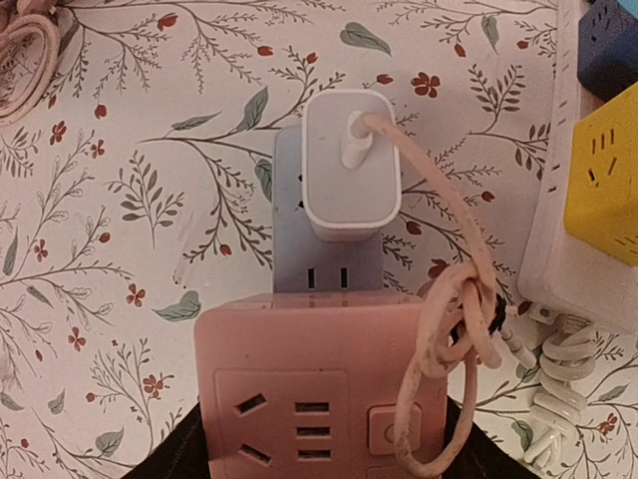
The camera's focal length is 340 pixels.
**How far away from the viewer does the grey-blue power strip seen at (290,250) sit in cm? Leave out the unit.**
14.5

**How far away from the viewer does the white plug seen at (349,165) sit in cm? Leave out the unit.**
10.2

**How far away from the viewer does the pink cube socket seen at (319,379) sit in cm? Leave out the unit.**
6.9

